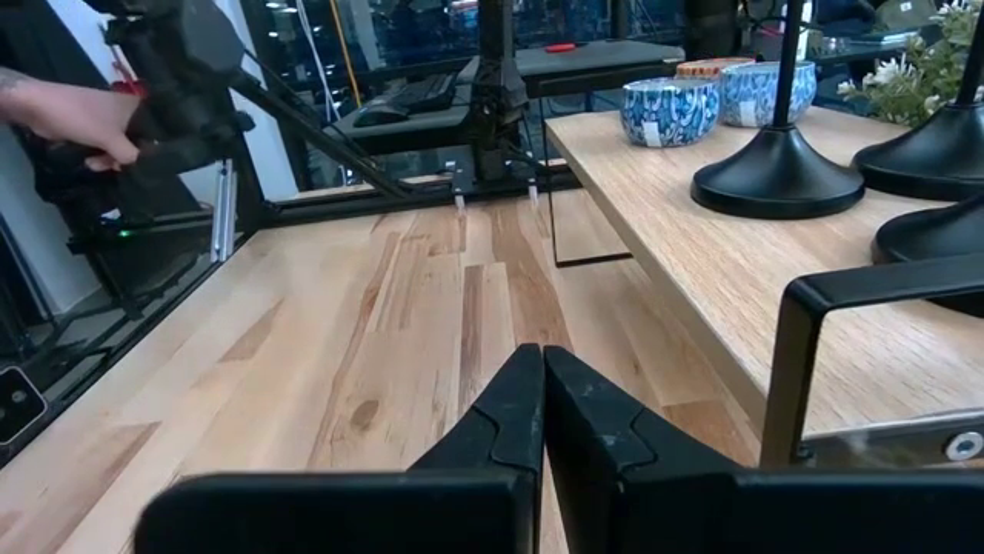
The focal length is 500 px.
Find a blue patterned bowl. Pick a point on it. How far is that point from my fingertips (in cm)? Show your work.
Where the fingertips would meet: pixel (550, 363), depth ≈ 10.9 cm
Blue patterned bowl: pixel (671, 106), depth ≈ 31.0 cm
Ahead = object depth − fingertip depth = 31.0 − 10.9 = 20.1 cm
Right of the fingertips ≈ 9.5 cm
Down from the fingertips ≈ -12.5 cm
Distance = √(ahead² + right² + down²) = √(20.1² + 9.5² + (-12.5)²) = 25.5 cm
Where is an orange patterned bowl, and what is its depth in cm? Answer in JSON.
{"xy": [704, 68], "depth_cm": 37.3}
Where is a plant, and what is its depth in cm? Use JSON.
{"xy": [914, 83], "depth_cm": 28.7}
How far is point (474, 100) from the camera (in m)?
0.678
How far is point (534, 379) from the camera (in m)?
0.086
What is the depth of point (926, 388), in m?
0.109
